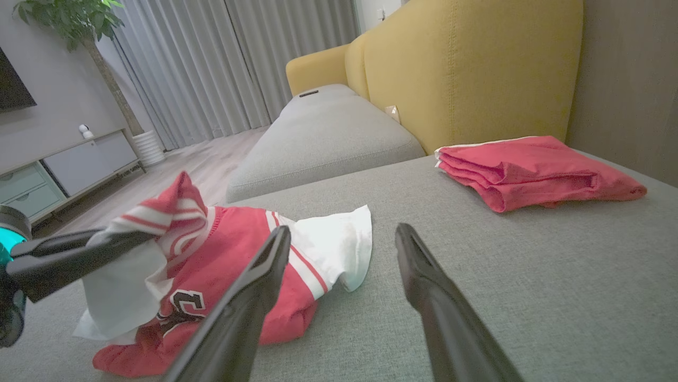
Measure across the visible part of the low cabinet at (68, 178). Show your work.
True span ≈ 36.9 cm
Edge pixels: (58, 152), (76, 198)
Apparent span = √((76 − 58)² + (198 − 152)²) = 49 px
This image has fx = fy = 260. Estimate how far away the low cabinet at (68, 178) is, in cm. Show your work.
Distance from the camera = focal length × true span ÷ apparent span = 260 × 36.9 ÷ 49 = 195.8 cm
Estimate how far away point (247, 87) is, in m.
3.466
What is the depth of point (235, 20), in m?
3.114
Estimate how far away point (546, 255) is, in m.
0.211
